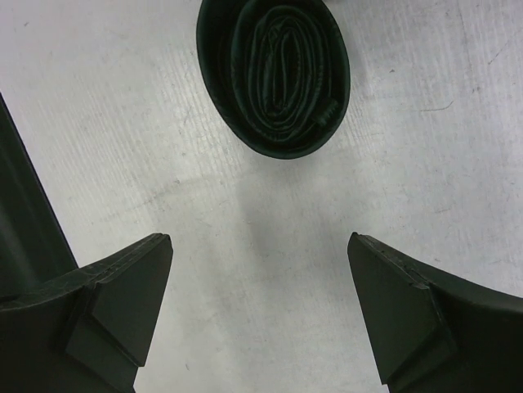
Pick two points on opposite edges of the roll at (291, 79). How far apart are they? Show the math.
True span ≈ 7.0 cm
Opposite edges: (203, 79), (350, 79)
Apparent span = 350 - 203 = 147 px
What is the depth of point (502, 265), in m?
0.22
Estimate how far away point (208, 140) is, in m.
0.23
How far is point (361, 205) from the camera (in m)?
0.22
